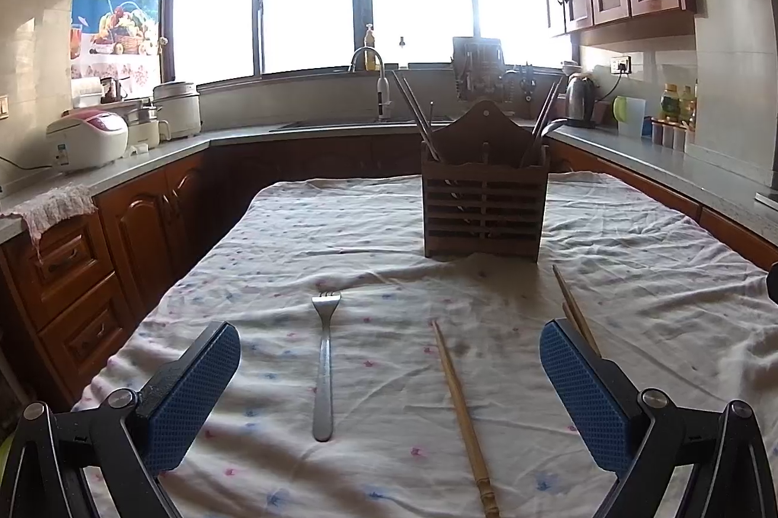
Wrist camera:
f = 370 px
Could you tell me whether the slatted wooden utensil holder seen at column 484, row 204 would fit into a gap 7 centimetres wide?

nope

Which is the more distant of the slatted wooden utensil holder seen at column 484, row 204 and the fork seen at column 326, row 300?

the slatted wooden utensil holder

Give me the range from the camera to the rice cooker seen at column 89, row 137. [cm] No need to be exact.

94 centimetres

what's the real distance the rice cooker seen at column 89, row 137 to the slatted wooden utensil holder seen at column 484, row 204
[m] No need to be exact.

1.28 metres

